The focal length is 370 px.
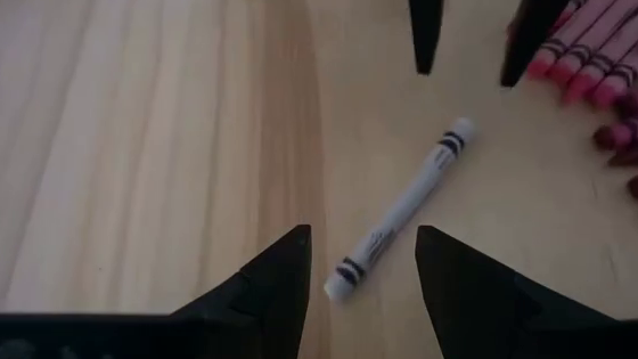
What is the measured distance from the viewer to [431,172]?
0.137m

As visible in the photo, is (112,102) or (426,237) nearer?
(426,237)

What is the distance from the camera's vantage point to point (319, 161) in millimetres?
152

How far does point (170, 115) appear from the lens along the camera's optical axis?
182 millimetres

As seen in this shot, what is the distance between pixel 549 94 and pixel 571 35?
24mm

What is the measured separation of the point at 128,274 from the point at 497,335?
0.142m

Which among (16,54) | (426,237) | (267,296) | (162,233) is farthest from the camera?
(16,54)

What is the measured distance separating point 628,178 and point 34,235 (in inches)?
9.57

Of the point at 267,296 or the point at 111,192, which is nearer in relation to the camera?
the point at 267,296

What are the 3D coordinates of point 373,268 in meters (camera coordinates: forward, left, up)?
(0.131, -0.019, -0.032)

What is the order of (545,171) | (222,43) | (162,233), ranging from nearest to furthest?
1. (545,171)
2. (162,233)
3. (222,43)

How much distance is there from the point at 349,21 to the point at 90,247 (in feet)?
0.514

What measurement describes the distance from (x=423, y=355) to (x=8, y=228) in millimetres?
193

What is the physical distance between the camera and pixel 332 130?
0.157 metres

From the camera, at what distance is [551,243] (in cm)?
11.9

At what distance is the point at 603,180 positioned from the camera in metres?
0.122

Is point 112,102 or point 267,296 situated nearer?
point 267,296

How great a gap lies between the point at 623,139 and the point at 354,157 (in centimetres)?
9.4

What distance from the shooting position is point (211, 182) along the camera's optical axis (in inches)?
6.33

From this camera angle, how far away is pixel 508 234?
0.124 metres

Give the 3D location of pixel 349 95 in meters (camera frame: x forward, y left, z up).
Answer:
(0.161, -0.013, 0.037)

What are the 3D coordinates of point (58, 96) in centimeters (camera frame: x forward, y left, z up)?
(20.7, 14.3, 4.6)

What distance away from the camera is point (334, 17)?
7.14 inches
